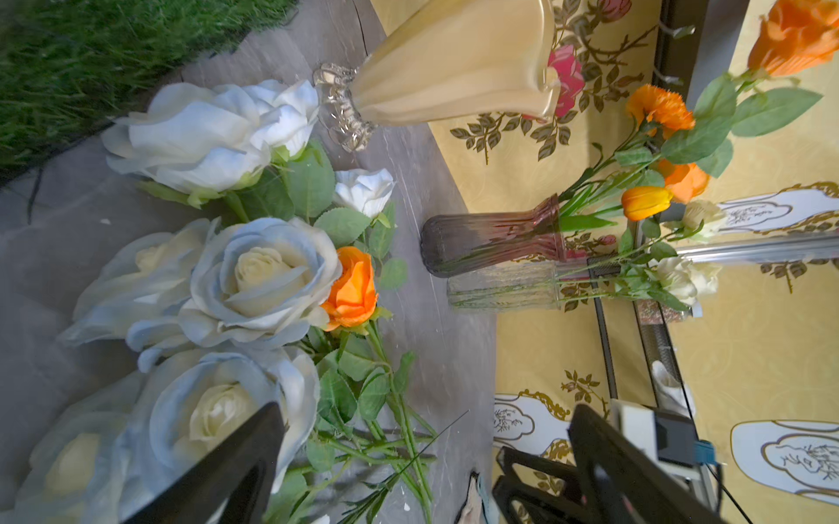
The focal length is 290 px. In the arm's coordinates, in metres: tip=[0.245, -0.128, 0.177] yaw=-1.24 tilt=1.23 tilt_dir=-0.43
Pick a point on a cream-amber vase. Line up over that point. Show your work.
Cream-amber vase: pixel (461, 62)
Spot straight below the gripper: (244, 397)
Offset right in the picture: about 0.092 m
Offset up in the picture: about 0.234 m
Picture right, in the arm's axes = (cos(yaw), sin(yaw)) = (cos(-1.24), sin(-1.24)) = (0.325, -0.946)
Picture up, in the arm's axes = (-sin(yaw), cos(yaw)) = (0.946, 0.325)
Move = offset right * picture right + offset up * picture up = 0.092 * (0.325, -0.946) + 0.234 * (0.946, 0.325) = (0.251, -0.011) m
New position = tip + move = (0.245, -0.128) + (0.251, -0.011) = (0.496, -0.139) m
Length of the move = sqrt(0.251^2 + (-0.011)^2) = 0.251 m
Lined up already (within 0.02 m)? 0.251 >= 0.02, so no
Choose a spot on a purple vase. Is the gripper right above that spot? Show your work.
Purple vase: pixel (464, 243)
Spot straight below the gripper: (244, 397)
Offset right in the picture: about 0.332 m
Offset up in the picture: about 0.169 m
Picture right, in the arm's axes = (cos(yaw), sin(yaw)) = (cos(-1.24), sin(-1.24)) = (0.325, -0.946)
Picture up, in the arm's axes = (-sin(yaw), cos(yaw)) = (0.946, 0.325)
Move = offset right * picture right + offset up * picture up = 0.332 * (0.325, -0.946) + 0.169 * (0.946, 0.325) = (0.268, -0.259) m
New position = tip + move = (0.245, -0.128) + (0.268, -0.259) = (0.513, -0.387) m
Length of the move = sqrt(0.268^2 + (-0.259)^2) = 0.373 m
Lined up (within 0.02 m)? 0.373 >= 0.02, so no
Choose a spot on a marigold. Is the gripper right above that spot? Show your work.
Marigold: pixel (653, 104)
Spot straight below the gripper: (244, 397)
Offset right in the picture: about 0.260 m
Offset up in the picture: about 0.259 m
Picture right, in the arm's axes = (cos(yaw), sin(yaw)) = (cos(-1.24), sin(-1.24)) = (0.325, -0.946)
Picture up, in the arm's axes = (-sin(yaw), cos(yaw)) = (0.946, 0.325)
Move = offset right * picture right + offset up * picture up = 0.260 * (0.325, -0.946) + 0.259 * (0.946, 0.325) = (0.330, -0.162) m
New position = tip + move = (0.245, -0.128) + (0.330, -0.162) = (0.575, -0.290) m
Length of the move = sqrt(0.330^2 + (-0.162)^2) = 0.368 m
Lined up (within 0.02 m)? 0.368 >= 0.02, so no
